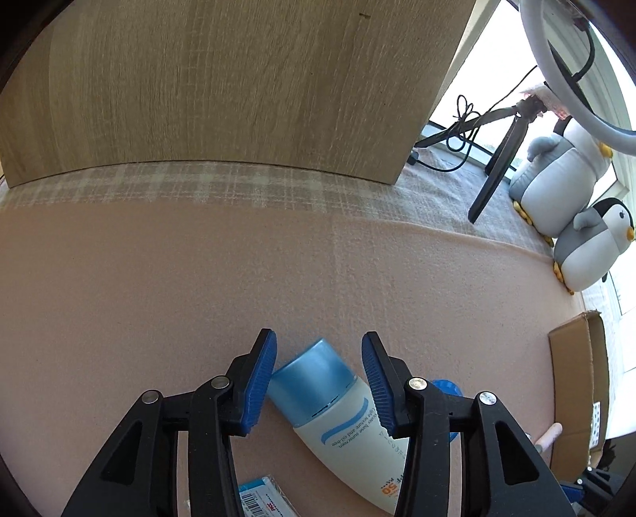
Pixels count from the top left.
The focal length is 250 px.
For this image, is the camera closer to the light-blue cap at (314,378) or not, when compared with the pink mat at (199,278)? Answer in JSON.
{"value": true}
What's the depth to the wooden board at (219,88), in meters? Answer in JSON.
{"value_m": 0.143}
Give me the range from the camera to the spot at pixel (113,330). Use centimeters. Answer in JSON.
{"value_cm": 11.0}
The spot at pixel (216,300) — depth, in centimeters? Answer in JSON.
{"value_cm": 13.9}
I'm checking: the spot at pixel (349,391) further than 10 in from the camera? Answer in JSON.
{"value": false}
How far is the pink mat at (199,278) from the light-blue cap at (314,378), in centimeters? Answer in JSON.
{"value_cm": 9.5}
